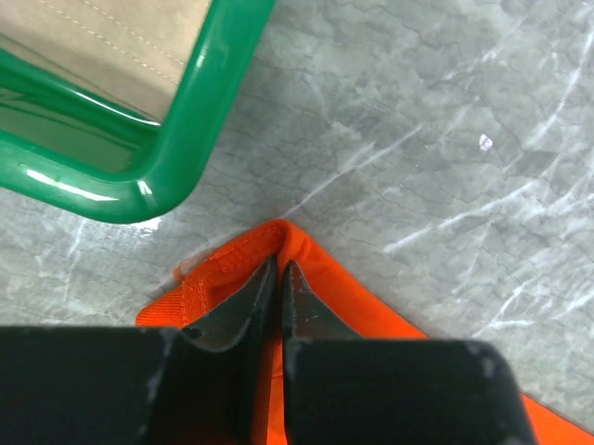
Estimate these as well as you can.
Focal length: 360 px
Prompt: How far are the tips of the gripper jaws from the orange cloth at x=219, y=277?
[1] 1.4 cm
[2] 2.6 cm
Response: [2]

